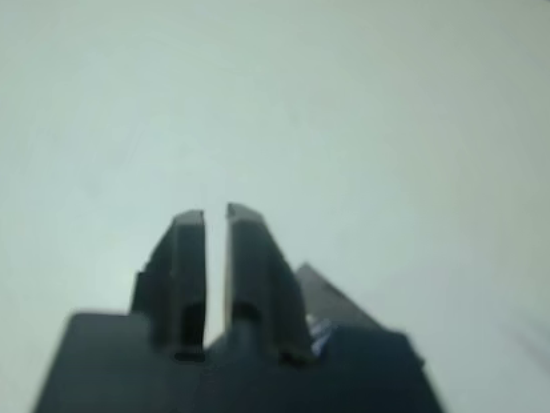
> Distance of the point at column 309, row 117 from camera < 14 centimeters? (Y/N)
N.
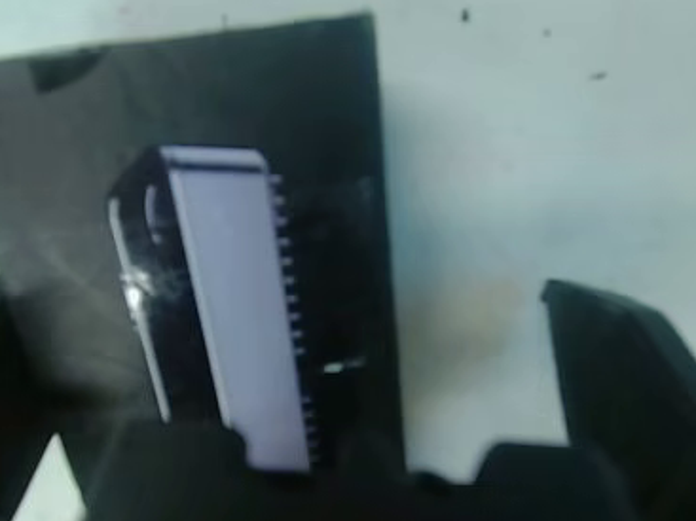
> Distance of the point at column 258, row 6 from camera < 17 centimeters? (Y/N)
Y.
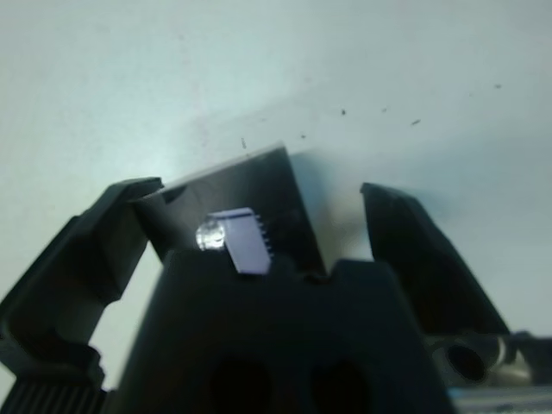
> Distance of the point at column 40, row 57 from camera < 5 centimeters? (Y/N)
N.
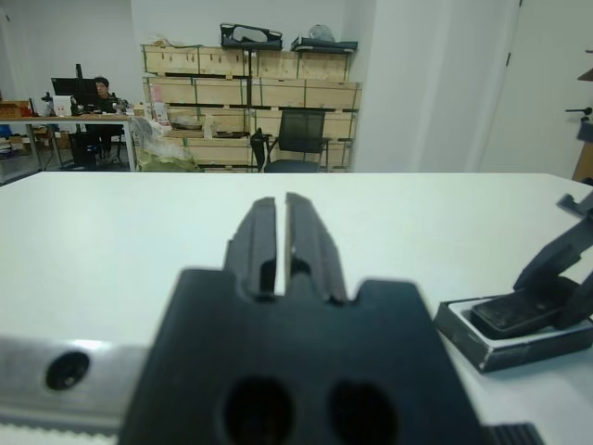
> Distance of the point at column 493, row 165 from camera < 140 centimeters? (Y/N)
N.
